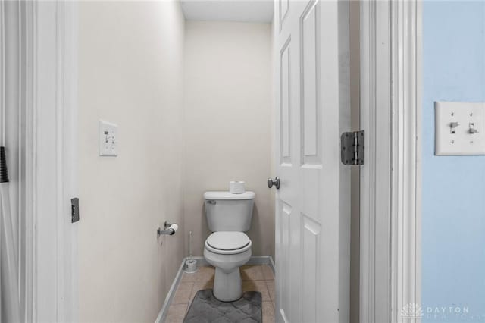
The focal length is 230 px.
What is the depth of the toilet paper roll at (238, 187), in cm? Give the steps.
Endpoints: (228, 187), (244, 187)
True span ≈ 14.3 cm
Span in the image = 244 − 228 = 16 px
Distance from the camera = focal length × true span / span in the image = 230 × 14.3 / 16 = 205.6 cm
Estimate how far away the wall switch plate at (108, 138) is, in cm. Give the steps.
Endpoints: (108, 121), (108, 156)
True span ≈ 11.9 cm
Span in the image = 156 − 121 = 35 px
Distance from the camera = focal length × true span / span in the image = 230 × 11.9 / 35 = 78.2 cm
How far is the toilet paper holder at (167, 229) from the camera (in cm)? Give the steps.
Endpoints: (156, 229), (178, 227)
True span ≈ 12.4 cm
Span in the image = √((178 − 156)² + (229 − 227)²) = 22 px
Distance from the camera = focal length × true span / span in the image = 230 × 12.4 / 22 = 129.6 cm
